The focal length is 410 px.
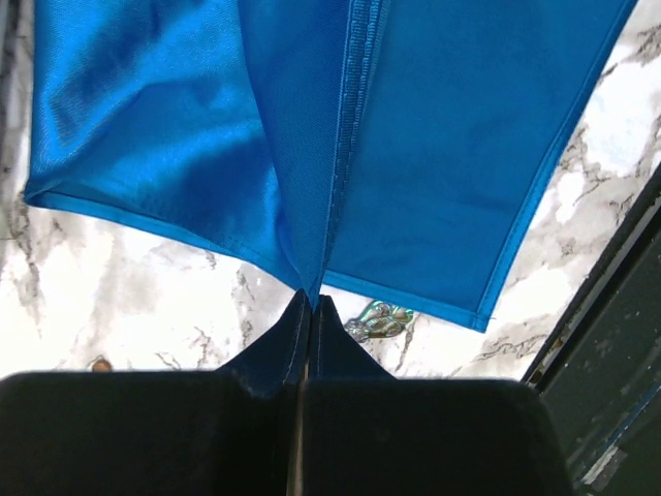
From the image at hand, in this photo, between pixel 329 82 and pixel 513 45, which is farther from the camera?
pixel 513 45

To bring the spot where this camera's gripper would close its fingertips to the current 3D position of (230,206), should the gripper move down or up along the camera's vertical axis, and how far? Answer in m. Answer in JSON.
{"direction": "up", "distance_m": 0.043}

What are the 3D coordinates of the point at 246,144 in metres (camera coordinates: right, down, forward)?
(-0.043, -0.054, 0.201)

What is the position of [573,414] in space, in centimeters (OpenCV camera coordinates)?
(15.7, 10.6, 26.1)

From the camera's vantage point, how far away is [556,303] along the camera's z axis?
0.23 metres

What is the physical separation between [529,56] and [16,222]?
0.28m

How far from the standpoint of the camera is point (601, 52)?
0.19m

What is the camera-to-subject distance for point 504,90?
0.19 meters

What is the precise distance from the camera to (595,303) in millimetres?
236

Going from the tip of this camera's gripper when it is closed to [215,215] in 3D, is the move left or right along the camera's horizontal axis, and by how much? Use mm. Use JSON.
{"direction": "left", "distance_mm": 56}

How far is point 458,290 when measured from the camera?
0.23 m

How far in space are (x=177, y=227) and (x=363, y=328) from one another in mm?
119

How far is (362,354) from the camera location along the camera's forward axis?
3.49 inches

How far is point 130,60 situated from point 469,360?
0.24 meters

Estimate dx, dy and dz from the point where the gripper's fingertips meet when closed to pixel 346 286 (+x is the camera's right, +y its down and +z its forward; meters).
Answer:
(0.014, 0.000, 0.079)

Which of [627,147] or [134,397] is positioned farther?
[627,147]

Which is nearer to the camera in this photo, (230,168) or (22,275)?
(230,168)

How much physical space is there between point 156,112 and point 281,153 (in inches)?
3.74

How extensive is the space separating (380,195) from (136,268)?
14.2 centimetres

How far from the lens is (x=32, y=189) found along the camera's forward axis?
0.20 m

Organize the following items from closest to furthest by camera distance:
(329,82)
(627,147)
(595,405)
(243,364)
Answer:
(243,364) → (329,82) → (627,147) → (595,405)

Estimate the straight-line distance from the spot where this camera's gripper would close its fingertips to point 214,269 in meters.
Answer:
0.10

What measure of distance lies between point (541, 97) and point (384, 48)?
80mm

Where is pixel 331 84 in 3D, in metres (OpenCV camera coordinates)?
(-0.001, -0.054, 0.130)

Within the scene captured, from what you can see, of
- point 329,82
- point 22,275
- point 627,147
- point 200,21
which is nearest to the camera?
point 329,82

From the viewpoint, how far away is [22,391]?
1.29 inches

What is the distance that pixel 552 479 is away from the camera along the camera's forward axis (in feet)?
0.09
